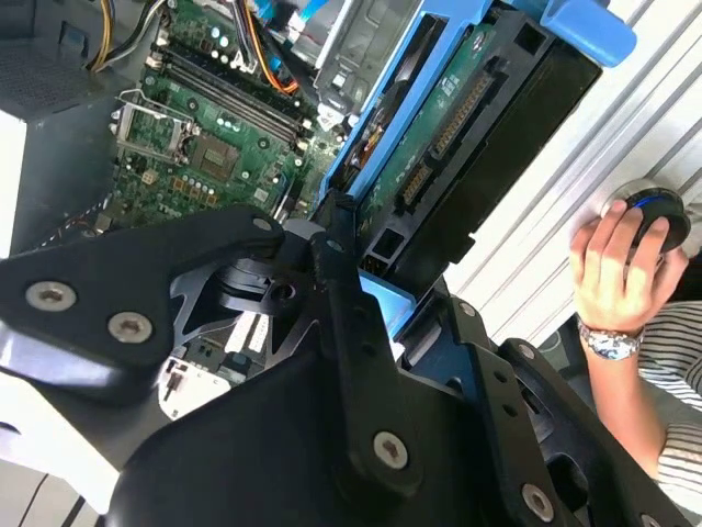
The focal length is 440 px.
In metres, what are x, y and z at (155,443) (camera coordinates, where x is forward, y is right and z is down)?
(0.057, -0.025, 0.024)

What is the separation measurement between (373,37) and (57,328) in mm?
391

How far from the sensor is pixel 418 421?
0.080m

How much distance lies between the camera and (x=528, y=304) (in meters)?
0.530

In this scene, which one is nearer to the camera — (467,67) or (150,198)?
(467,67)

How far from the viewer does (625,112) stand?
40.7 centimetres

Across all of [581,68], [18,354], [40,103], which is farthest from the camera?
[40,103]

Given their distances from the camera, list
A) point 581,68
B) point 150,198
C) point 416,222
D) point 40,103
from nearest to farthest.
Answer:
point 581,68
point 416,222
point 40,103
point 150,198

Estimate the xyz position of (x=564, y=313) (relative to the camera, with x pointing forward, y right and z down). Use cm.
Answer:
(53.3, 26.5, 6.4)

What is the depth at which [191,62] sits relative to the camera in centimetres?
38.0

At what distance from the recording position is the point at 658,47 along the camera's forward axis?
378 millimetres

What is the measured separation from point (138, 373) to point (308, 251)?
0.064 m

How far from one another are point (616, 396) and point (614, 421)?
0.053 m

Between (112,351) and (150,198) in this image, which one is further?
(150,198)

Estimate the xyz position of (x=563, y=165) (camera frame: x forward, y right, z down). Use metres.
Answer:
(0.439, 0.217, -0.098)

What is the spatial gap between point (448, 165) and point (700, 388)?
2.582ft

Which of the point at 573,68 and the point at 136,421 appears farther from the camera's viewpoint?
the point at 573,68

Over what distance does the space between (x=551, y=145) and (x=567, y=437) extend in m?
0.397

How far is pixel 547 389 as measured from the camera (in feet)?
0.350

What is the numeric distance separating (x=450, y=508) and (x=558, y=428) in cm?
4.7

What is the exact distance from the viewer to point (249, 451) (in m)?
0.061

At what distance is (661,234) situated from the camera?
394mm

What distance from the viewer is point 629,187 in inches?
17.18
